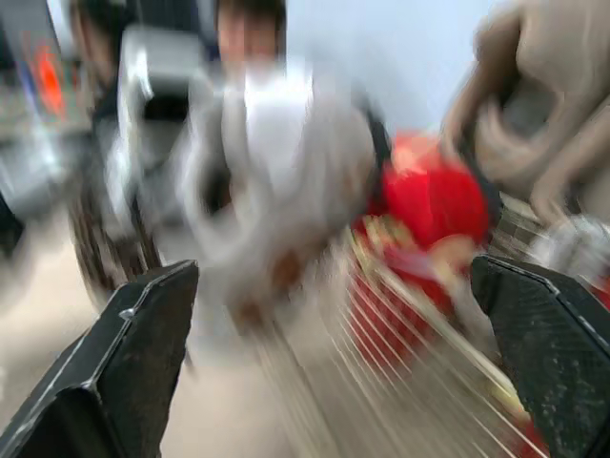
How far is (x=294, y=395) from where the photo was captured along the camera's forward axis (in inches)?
12.40

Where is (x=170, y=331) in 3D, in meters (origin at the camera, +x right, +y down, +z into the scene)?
(-0.029, 0.022, 0.080)

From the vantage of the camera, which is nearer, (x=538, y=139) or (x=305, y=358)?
(x=538, y=139)

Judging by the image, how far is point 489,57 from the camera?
20.4 cm

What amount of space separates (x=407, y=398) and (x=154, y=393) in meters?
0.261

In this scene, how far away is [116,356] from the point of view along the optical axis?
60 millimetres

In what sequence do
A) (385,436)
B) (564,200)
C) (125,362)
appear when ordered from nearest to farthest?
(125,362) → (564,200) → (385,436)

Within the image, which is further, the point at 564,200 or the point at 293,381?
the point at 293,381

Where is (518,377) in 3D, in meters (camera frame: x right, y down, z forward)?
(0.049, 0.033, 0.083)

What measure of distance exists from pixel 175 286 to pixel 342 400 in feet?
0.845

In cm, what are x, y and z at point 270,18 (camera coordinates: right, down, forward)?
(-6.2, -39.7, 69.5)

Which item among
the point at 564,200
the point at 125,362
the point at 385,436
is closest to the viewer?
the point at 125,362

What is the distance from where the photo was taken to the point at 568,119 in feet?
0.579

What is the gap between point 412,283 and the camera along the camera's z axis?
0.672 feet

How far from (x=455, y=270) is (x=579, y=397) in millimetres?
137

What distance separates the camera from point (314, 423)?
11.49 inches

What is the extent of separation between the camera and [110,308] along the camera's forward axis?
2.73 inches

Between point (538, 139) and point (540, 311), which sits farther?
point (538, 139)

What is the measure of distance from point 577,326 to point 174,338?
0.079m

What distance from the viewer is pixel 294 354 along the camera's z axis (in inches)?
12.74

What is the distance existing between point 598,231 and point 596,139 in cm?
4.1

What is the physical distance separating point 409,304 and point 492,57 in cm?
14.5

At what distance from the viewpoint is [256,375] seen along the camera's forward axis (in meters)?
0.334
